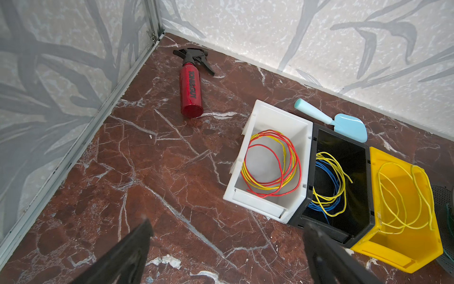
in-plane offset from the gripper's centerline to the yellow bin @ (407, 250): 34 centimetres right and 21 centimetres down.
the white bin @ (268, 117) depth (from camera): 32 centimetres.
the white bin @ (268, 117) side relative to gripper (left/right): Right.
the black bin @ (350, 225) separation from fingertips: 31 centimetres.
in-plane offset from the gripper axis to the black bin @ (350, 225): 23 centimetres right and 17 centimetres down.
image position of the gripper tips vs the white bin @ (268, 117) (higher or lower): Lower.
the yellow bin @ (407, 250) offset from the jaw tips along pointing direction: 11 centimetres.
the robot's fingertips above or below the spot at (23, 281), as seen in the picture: Above.
